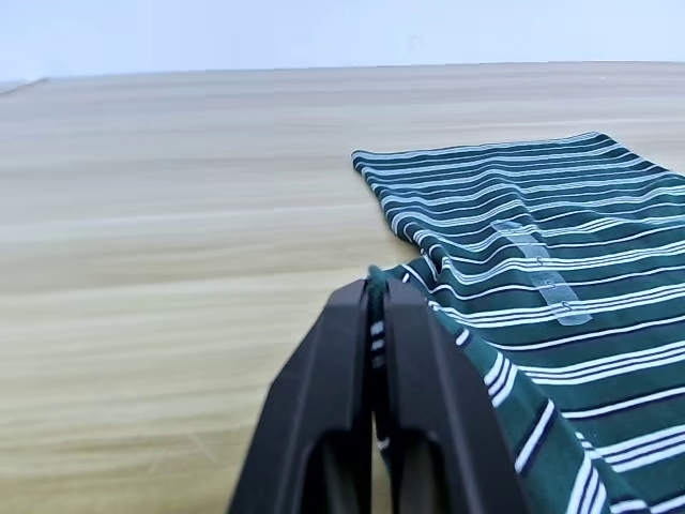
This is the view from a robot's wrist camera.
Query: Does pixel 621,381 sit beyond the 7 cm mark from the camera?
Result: yes
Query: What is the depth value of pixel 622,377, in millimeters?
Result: Around 148 mm.
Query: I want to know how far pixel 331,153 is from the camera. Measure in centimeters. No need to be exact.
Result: Somewhere near 34 cm.
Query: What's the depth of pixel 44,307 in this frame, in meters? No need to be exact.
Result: Roughly 0.19 m.
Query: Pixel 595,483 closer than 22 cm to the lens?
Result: yes
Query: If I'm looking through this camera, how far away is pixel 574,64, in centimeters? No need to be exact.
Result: Somewhere near 57 cm.
